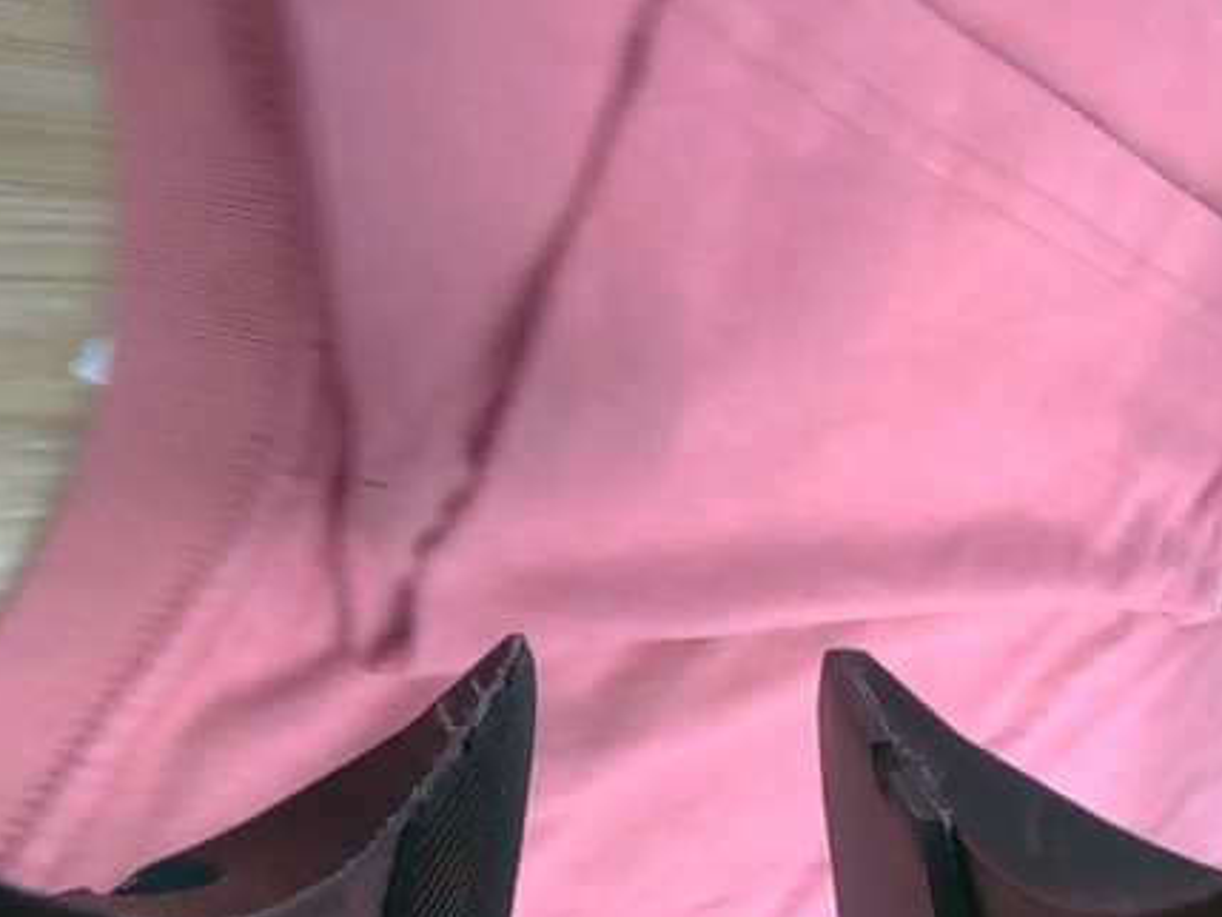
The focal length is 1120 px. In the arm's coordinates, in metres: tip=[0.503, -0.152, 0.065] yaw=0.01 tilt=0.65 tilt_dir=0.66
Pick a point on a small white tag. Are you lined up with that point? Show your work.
Small white tag: pixel (95, 357)
Where the gripper would land if lowered straight down: (536, 521)
Gap right in the image ≈ -0.058 m
Gap up in the image ≈ 0.039 m
Image right, in the arm's axes = (cos(yaw), sin(yaw)) = (cos(0.01), sin(0.01)) = (1.000, 0.010)
Image up, in the arm's axes = (-sin(yaw), cos(yaw)) = (-0.010, 1.000)
Move = gap right × image right + gap up × image up = -0.058 × (1.000, 0.010) + 0.039 × (-0.010, 1.000) = (-0.058, 0.038) m
Target = tip + move = (0.503, -0.152) + (-0.058, 0.038) = (0.445, -0.114) m
Distance to move = √((-0.058)² + 0.038²) = 0.069 m
Lined up (within 0.02 m)? 0.069 ≥ 0.02, so no
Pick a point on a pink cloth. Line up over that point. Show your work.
Pink cloth: pixel (685, 263)
Where the gripper would land if lowered straight down: (536, 521)
Gap right in the image ≈ 0.026 m
Gap up in the image ≈ 0.040 m
Image right, in the arm's axes = (cos(yaw), sin(yaw)) = (cos(0.01), sin(0.01)) = (1.000, 0.010)
Image up, in the arm's axes = (-sin(yaw), cos(yaw)) = (-0.010, 1.000)
Move = gap right × image right + gap up × image up = 0.026 × (1.000, 0.010) + 0.040 × (-0.010, 1.000) = (0.026, 0.040) m
Target = tip + move = (0.503, -0.152) + (0.026, 0.040) = (0.529, -0.112) m
Distance to move = √(0.026² + 0.040²) = 0.048 m
Already lined up (within 0.02 m)? 0.048 ≥ 0.02, so no
